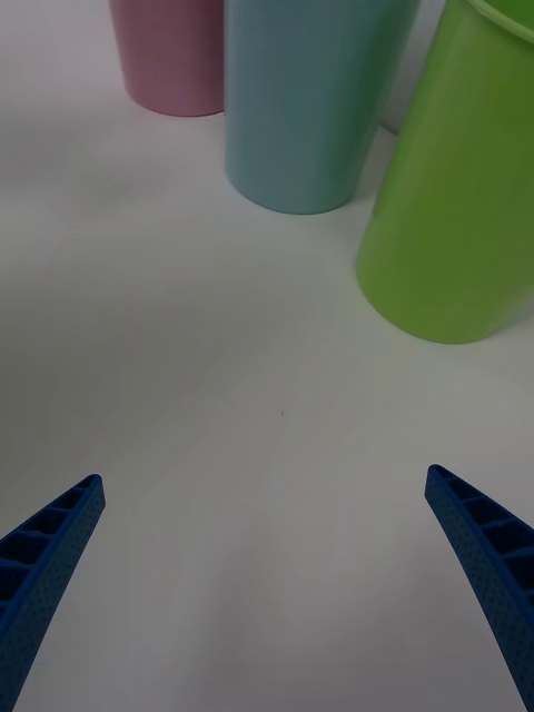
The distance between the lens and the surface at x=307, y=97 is 34.0 cm.
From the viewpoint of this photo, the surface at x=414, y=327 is 37.8 cm away.
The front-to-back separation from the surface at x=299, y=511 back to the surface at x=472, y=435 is 4.7 cm.
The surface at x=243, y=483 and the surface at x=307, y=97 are 29.7 cm apart.
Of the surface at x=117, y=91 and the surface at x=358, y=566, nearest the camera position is the surface at x=358, y=566.
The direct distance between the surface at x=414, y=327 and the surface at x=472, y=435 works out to 10.0 cm.
